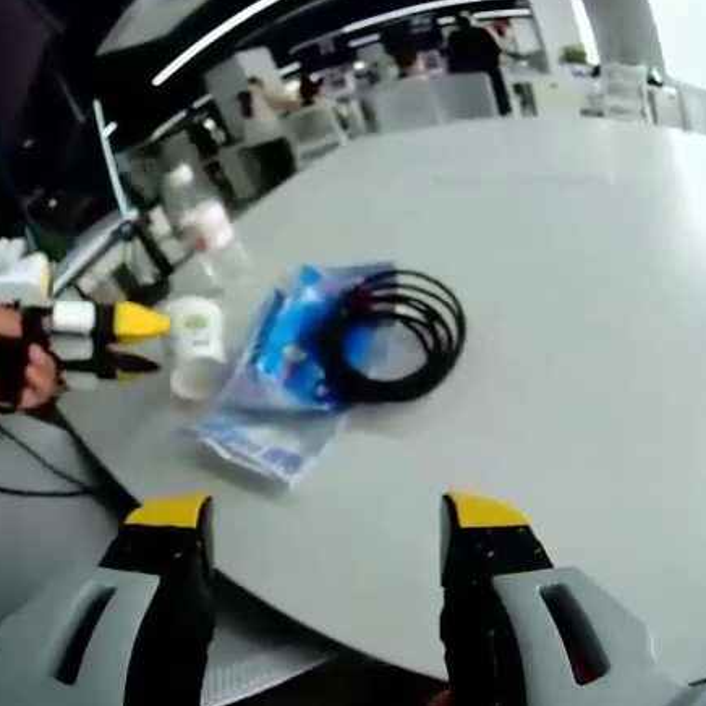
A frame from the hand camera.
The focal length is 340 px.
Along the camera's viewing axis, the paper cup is 27.3 cm out.
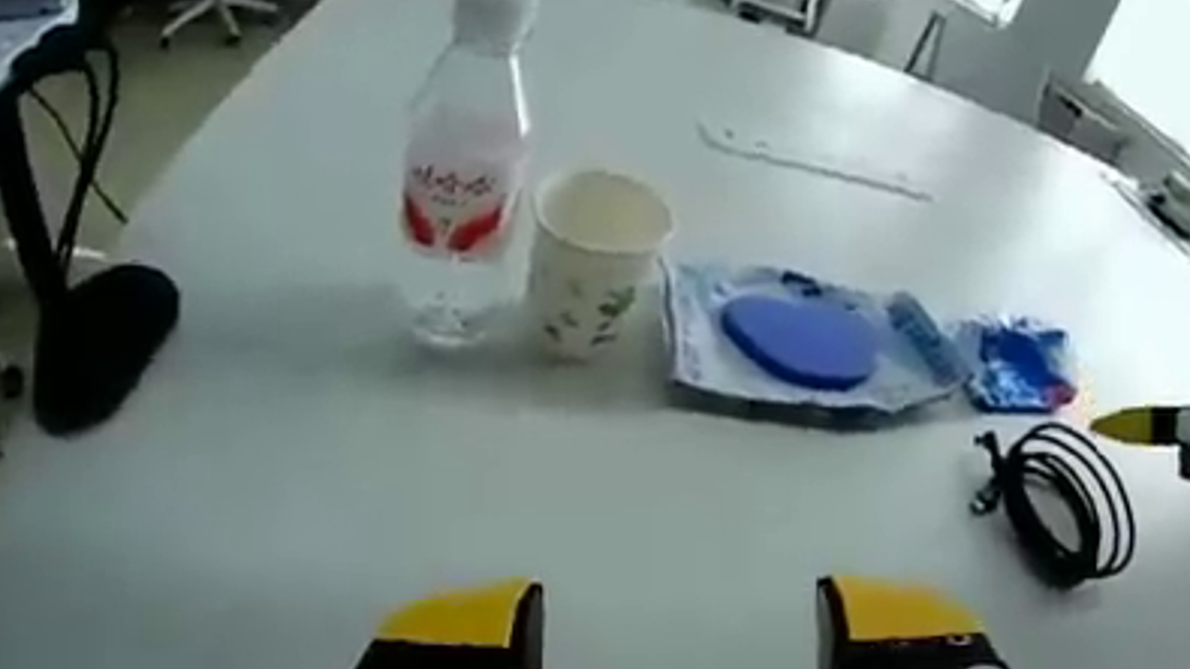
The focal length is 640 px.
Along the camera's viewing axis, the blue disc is 37.8 cm out.
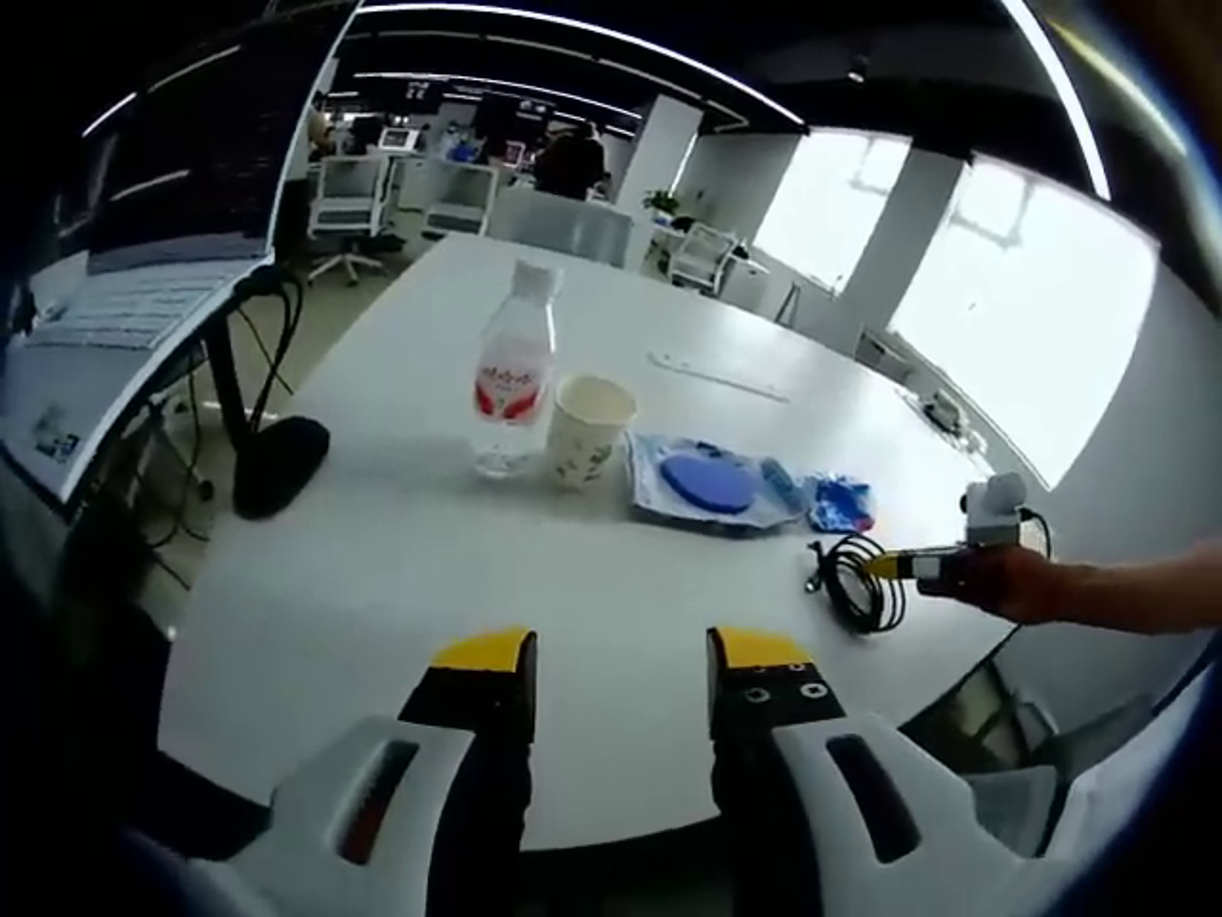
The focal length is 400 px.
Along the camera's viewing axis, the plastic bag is 40.2 cm out.
